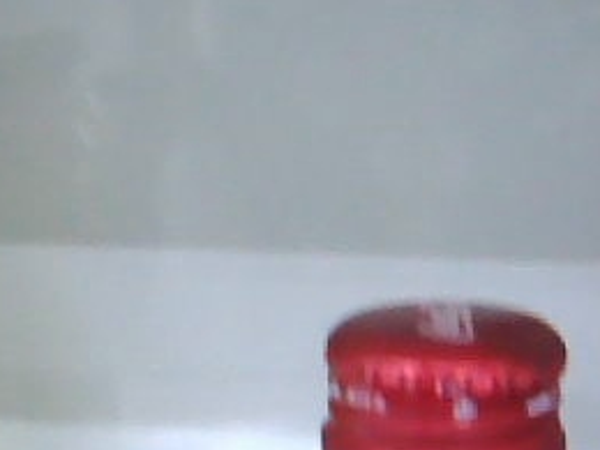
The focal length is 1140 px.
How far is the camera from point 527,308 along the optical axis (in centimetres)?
35.8

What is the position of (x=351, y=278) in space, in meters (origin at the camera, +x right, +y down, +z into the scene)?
(0.017, 0.018, 0.373)

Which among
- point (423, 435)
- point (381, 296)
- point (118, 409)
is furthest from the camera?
point (118, 409)

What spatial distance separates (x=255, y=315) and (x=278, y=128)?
64mm

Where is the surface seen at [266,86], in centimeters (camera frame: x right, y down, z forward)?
(-1.1, -4.5, 37.2)

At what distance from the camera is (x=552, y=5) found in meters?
0.340

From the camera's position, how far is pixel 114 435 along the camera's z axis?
0.409 meters

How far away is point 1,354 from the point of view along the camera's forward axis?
415 millimetres

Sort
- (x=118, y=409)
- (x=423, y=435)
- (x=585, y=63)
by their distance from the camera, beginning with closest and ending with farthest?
(x=423, y=435) < (x=585, y=63) < (x=118, y=409)

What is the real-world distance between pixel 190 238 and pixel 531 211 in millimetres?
116

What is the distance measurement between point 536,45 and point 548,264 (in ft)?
0.222

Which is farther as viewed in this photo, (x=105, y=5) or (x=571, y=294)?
(x=105, y=5)

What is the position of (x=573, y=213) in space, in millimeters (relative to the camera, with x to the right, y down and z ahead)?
(85, -4, 348)

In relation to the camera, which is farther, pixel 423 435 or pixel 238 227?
pixel 238 227

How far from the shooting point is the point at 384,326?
0.405 ft

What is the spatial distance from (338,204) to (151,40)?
0.268ft

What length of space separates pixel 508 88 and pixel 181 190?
0.115 m

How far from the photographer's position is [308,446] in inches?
15.28

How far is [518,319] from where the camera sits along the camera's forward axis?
0.425 ft

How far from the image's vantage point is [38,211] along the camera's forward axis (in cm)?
40.4

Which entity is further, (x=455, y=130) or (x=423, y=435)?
(x=455, y=130)

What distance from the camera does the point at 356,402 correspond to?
0.398ft

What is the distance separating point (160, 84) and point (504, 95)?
0.114 meters
